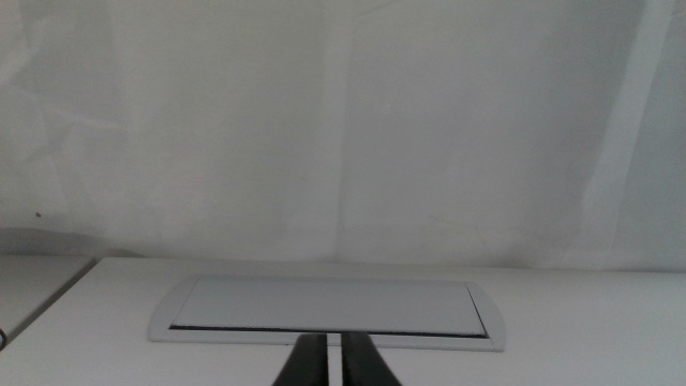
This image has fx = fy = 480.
From the viewpoint of this shot, is pixel column 184, row 256 under 50 inches away? Return JSON.
Answer:
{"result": true}
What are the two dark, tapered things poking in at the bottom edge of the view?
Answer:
The gripper's fingers
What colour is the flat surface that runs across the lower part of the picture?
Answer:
White
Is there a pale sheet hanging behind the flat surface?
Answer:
Yes, a pale, creased sheet hangs across the background.
Distance of pixel column 507, row 186 from the lens? I need it in inches. Return JSON.
Answer:
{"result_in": 22.0}
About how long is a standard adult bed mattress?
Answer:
A standard adult mattress is about 2 metres long.
